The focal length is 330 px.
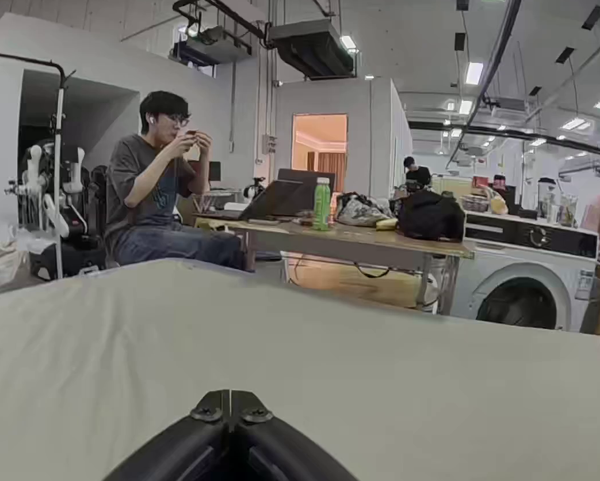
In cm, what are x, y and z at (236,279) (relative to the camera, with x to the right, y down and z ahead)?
(-20.2, 12.5, 102.4)

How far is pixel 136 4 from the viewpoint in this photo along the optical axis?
15.661ft

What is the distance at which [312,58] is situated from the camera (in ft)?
16.69

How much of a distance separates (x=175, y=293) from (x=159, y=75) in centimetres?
507.9

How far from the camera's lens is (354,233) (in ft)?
3.77

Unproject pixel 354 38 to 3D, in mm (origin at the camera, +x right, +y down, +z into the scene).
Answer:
(1503, -4768, 6904)

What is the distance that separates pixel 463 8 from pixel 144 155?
24.513ft

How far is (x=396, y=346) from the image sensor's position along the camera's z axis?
0.66 meters

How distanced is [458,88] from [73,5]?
8206 mm

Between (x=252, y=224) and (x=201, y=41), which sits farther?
(x=201, y=41)

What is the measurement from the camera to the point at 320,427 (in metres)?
0.38

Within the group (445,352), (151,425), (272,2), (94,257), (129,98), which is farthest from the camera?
(272,2)

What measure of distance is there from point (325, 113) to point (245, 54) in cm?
190.1

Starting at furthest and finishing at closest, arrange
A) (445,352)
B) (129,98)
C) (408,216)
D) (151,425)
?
(129,98), (408,216), (445,352), (151,425)

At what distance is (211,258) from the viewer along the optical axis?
1348mm

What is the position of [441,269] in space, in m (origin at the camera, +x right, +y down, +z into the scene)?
(0.566, 0.110, 1.237)

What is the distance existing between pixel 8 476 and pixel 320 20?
18.739ft

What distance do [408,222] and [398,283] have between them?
22.32 inches

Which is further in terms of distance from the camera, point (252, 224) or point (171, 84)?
point (171, 84)

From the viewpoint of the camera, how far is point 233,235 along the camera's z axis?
1498 mm

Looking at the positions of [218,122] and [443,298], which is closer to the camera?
[443,298]

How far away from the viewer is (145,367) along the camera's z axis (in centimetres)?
44.3

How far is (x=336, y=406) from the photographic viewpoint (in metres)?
0.43
